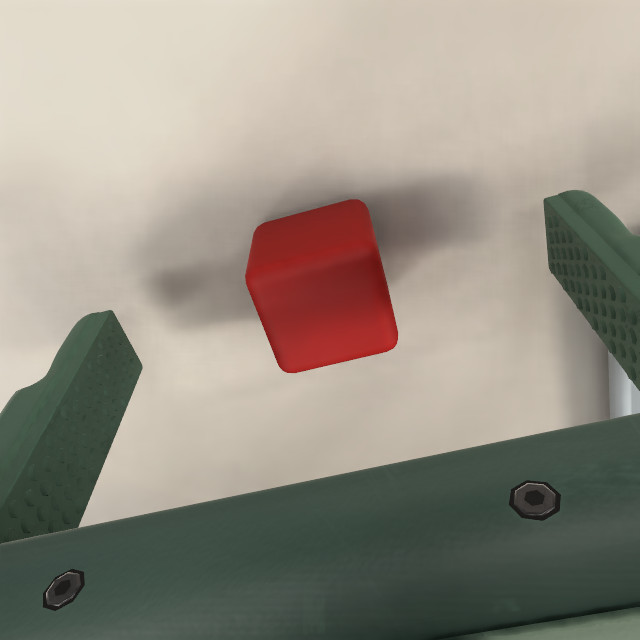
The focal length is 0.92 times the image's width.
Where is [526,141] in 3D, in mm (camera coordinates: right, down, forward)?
(53, -46, 151)

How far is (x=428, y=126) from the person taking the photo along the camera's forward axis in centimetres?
14.9

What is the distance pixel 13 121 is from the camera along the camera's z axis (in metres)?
0.15

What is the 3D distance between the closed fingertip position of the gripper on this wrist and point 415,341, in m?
0.04

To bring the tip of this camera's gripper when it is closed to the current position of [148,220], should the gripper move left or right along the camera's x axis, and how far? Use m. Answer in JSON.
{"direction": "left", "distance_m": 0.049}

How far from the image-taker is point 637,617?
46mm

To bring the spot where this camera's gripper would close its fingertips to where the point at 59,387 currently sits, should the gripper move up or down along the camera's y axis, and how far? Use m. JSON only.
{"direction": "down", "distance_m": 0.023}

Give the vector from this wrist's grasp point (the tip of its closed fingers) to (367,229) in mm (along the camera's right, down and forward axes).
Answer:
(10, -13, -13)

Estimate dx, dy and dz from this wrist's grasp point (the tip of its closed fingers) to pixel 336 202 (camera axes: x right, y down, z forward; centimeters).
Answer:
(0.3, -2.4, 0.7)

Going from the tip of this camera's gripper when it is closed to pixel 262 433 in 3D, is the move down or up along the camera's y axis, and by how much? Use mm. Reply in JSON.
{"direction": "down", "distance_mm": 47}

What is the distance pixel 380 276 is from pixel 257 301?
2.9 centimetres

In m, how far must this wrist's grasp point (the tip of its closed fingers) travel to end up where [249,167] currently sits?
0.04

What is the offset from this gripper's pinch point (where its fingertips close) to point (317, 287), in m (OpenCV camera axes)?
(-0.002, 0.001, -0.016)

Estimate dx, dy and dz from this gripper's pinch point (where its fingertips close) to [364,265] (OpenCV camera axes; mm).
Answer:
(8, -4, -19)

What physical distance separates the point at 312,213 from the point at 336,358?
3.8 centimetres

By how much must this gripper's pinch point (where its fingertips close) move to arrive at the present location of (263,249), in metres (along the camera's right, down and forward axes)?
(-0.015, -0.009, -0.009)

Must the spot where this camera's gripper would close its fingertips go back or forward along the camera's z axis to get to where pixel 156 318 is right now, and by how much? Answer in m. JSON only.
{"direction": "forward", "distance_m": 0.025}

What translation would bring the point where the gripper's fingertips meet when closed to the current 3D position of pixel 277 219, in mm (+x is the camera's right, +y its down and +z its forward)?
(-13, -19, 5)

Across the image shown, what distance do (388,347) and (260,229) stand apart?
0.150 feet

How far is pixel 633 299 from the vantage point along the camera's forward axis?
0.10 m
